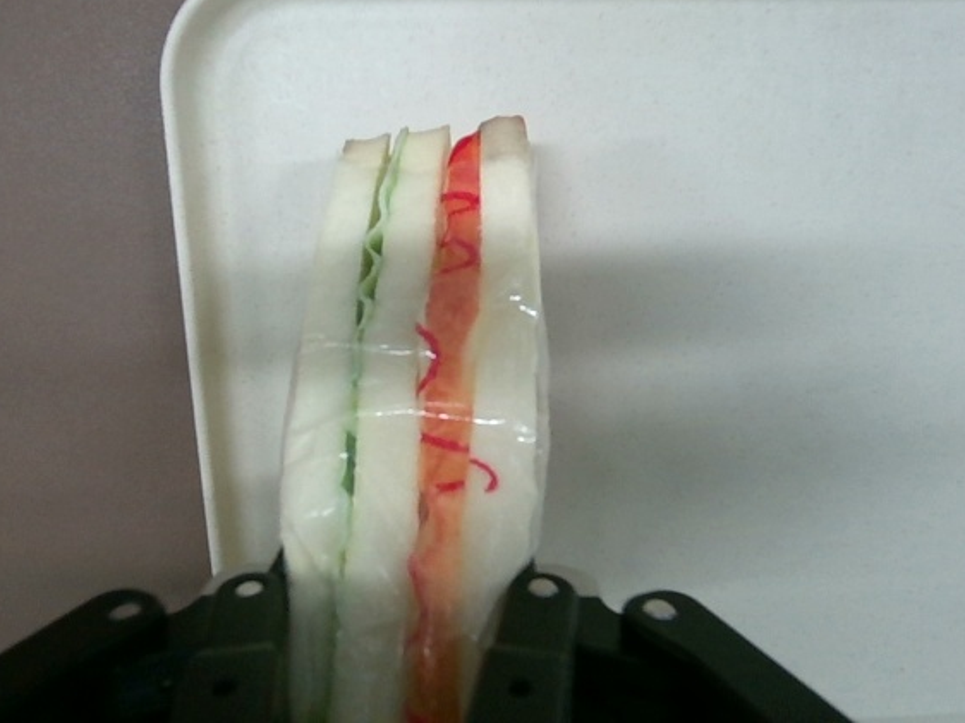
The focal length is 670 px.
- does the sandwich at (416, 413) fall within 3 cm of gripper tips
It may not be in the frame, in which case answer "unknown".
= Nope
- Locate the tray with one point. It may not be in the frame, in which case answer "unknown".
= (770, 208)
